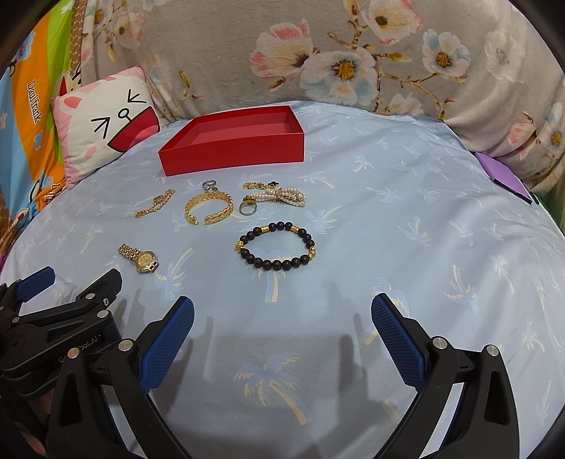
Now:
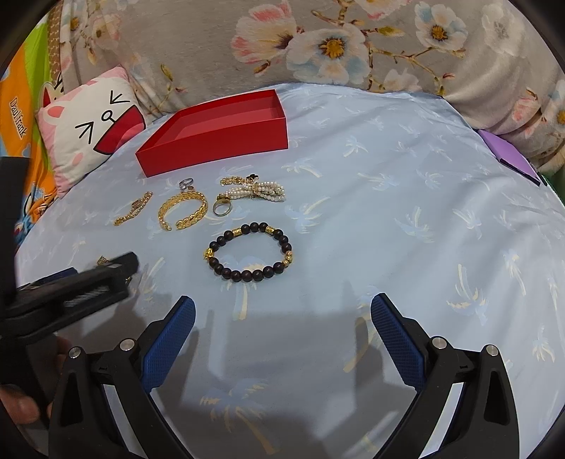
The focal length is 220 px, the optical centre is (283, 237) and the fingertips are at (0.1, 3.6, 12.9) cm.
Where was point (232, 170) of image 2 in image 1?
[253, 176]
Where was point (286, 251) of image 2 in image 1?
[310, 246]
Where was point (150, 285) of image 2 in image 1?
[179, 272]
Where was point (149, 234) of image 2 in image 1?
[175, 227]
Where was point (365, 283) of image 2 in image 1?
[376, 275]
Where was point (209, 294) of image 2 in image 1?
[240, 281]
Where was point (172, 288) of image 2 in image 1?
[202, 275]
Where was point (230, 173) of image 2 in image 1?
[251, 179]
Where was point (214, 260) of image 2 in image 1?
[246, 251]
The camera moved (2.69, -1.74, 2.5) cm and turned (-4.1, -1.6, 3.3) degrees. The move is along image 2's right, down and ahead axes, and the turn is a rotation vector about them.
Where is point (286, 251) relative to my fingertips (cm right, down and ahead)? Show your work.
Same point in image 1: (310, 246)
Lens distortion: small
With the camera's turn undone = (310, 246) rotated by (4.1, 1.6, -3.3) degrees = (316, 229)
Shift in x = 316 - 286 = 30 px
Pixels from centre = 316 - 283 = 33 px
Depth = (focal length * move right - pixels from centre * move ahead) / shift = (220 * 2.69 - 33 * 2.5) / 30 = (591.8 - 82.5) / 30 = 509.3 / 30 = 17.0 cm
Right of the camera = (x - centre x) * depth / focal length = (286 - 283) * 17.0 / 220 = 0.2 cm
Down from the camera = (y - centre y) * depth / focal length = (251 - 237) * 17.0 / 220 = 1.1 cm
From the fingertips = (right, down, depth) - fingertips = (0.2, 1.1, 17.0) - (0.1, 3.6, 12.9) = (0.1, -2.5, 4.1) cm
Between the fingers? no
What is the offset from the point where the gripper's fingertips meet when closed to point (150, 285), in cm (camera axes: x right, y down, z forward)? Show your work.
Same point in image 1: (179, 272)
Lens distortion: too large to triangulate
Depth by eye: about 15.9 cm
Right of the camera: about -11.4 cm
Down from the camera: about 4.1 cm
From the fingertips = (right, down, depth) - fingertips = (-11.4, 4.1, 15.9) - (0.1, 3.6, 12.9) = (-11.5, 0.5, 3.0) cm
Between the fingers? no
